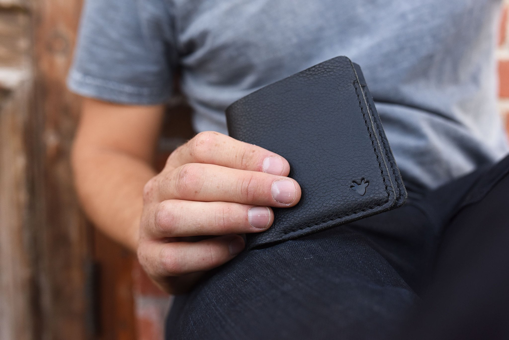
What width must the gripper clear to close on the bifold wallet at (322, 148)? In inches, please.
4.0 inches
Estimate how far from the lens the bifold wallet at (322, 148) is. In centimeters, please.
23.3 centimeters
